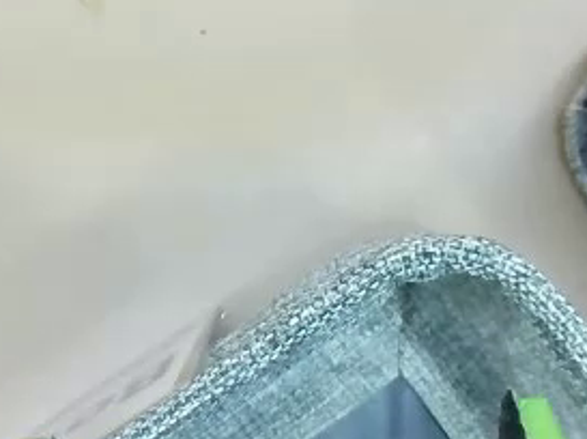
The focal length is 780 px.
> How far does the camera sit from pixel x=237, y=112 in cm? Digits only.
25.5
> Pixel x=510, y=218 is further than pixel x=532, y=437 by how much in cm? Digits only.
12.0
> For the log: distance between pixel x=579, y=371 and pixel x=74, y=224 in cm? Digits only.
17.2
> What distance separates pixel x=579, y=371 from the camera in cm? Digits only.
15.3
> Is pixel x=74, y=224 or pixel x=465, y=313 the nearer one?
pixel x=465, y=313
